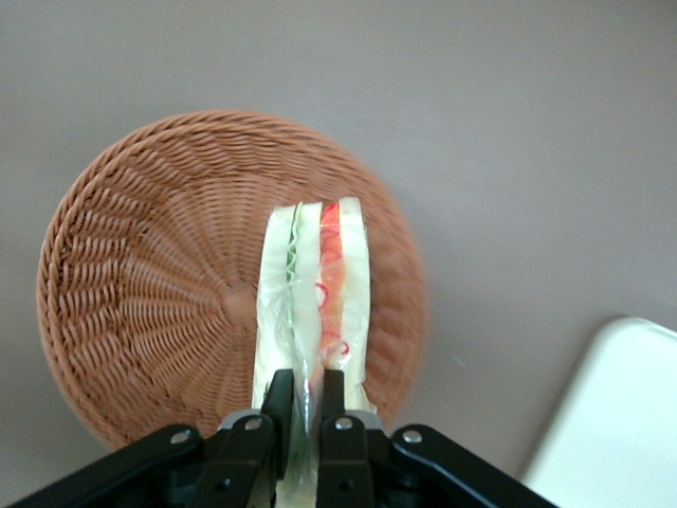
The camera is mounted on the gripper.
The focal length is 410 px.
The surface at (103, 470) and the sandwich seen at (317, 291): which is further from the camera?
The sandwich seen at (317, 291).

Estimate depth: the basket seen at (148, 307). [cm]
~34.6 centimeters.

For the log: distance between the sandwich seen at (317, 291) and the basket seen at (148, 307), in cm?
~23.6 centimeters.

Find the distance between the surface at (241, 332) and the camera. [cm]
~34.4 centimeters.

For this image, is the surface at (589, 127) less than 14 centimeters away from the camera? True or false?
False.

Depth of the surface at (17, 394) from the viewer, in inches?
~14.7 inches.

